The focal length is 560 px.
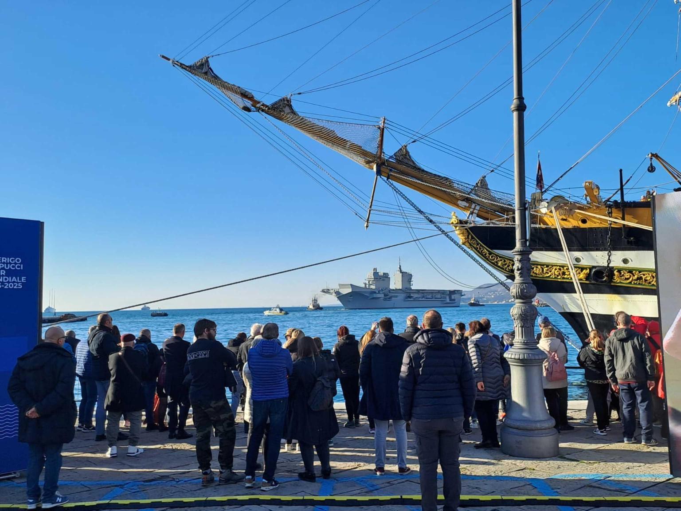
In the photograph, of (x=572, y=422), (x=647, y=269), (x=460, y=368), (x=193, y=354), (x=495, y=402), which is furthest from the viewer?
(x=647, y=269)

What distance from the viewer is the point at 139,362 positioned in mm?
6590

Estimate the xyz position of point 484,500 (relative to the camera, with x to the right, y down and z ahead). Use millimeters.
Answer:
(1154, 1956, 4457)

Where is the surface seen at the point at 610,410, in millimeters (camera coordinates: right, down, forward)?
(3648, 2086, 7523)

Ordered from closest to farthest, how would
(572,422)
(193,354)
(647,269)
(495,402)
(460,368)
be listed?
(460,368) < (193,354) < (495,402) < (572,422) < (647,269)

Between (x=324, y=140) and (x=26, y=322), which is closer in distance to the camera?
(x=26, y=322)

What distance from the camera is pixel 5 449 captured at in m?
5.53

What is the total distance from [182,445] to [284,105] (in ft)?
35.0

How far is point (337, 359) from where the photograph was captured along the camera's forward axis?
322 inches

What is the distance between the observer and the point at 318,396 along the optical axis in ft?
17.0

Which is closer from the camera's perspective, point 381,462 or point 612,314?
point 381,462

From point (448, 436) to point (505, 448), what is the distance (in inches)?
87.9

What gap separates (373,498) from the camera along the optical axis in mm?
4527

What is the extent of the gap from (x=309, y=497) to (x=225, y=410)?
1146mm

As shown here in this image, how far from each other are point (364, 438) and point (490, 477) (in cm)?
232

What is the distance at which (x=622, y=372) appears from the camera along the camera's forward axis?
6.26 metres

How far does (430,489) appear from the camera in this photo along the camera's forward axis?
4.06 meters

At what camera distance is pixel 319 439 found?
204 inches

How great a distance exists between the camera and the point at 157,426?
26.0ft

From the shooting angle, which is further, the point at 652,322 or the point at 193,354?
the point at 652,322

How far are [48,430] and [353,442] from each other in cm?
363

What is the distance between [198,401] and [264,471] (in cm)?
87

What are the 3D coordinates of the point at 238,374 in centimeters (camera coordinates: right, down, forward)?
(-143, 168, 786)
